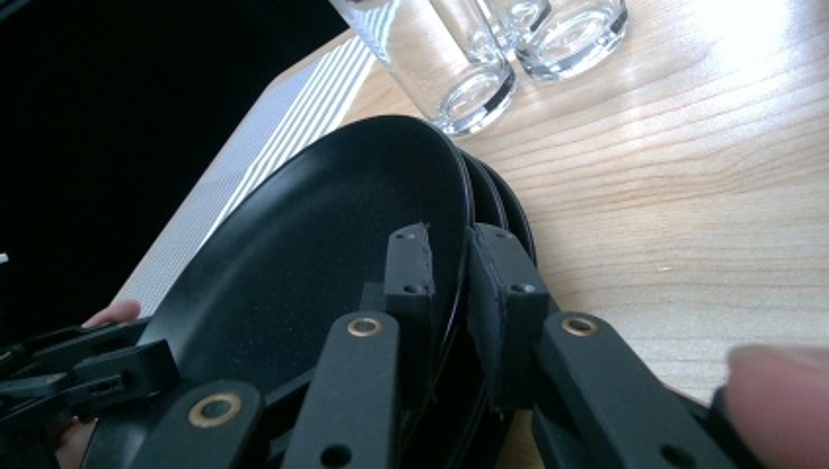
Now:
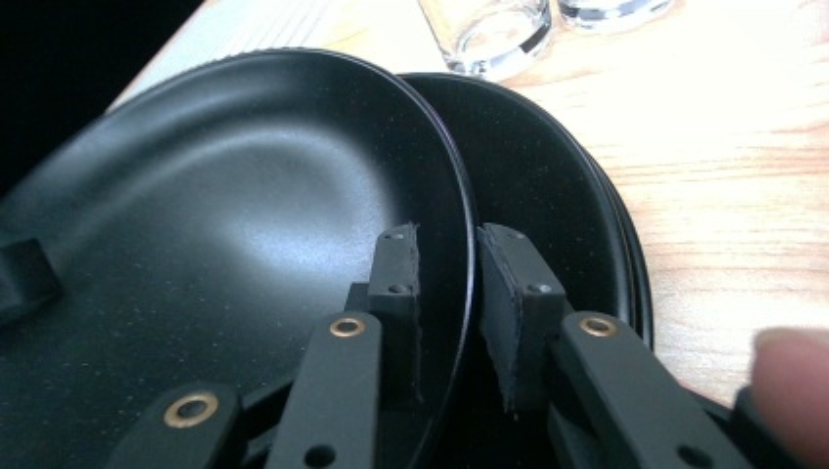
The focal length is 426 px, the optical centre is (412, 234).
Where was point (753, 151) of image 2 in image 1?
[661, 179]
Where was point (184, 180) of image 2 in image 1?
[228, 245]
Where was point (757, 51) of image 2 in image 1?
[675, 88]
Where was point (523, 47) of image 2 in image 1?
[488, 105]
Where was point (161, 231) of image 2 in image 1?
[211, 286]
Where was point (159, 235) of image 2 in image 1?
[210, 289]
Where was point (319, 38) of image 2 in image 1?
[346, 109]
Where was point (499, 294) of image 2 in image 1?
on the gripper
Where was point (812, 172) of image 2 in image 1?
[703, 195]
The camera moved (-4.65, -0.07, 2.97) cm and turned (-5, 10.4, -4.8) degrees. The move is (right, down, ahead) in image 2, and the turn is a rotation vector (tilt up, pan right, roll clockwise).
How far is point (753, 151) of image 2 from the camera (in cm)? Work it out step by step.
In image 1: (661, 179)
Lens distortion: small
With the camera's turn undone = (661, 179) rotated by (5, -10.4, 4.8) degrees = (573, 163)
Parallax in x = 573 - 753 = -180 px
Pixels from centre = 573 - 412 = 161 px
Depth = (focal length × move right - pixels from centre × move ahead) / parallax = (426 × (-4.65) - 161 × 2.97) / (-180) = (-1980.9 - 478.17) / (-180) = -2459.07 / (-180) = 13.7 cm
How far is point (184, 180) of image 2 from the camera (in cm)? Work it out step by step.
In image 1: (228, 245)
Lens distortion: small
With the camera's turn undone = (228, 245) rotated by (5, -10.4, 4.8) degrees = (128, 186)
Parallax in x = 128 - 184 = -56 px
Pixels from centre = 128 - 412 = -284 px
Depth = (focal length × move right - pixels from centre × move ahead) / parallax = (426 × (-4.65) - (-284) × 2.97) / (-56) = (-1980.9 - (-843.48)) / (-56) = -1137.42 / (-56) = 20.3 cm
